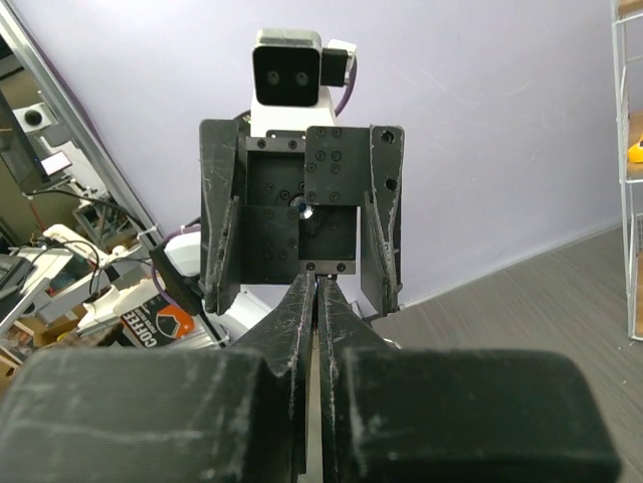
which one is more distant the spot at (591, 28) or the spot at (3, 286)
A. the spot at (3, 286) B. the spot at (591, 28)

B

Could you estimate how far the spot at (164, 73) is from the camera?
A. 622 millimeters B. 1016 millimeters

A

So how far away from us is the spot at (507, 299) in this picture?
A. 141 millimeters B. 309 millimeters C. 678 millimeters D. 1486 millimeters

C

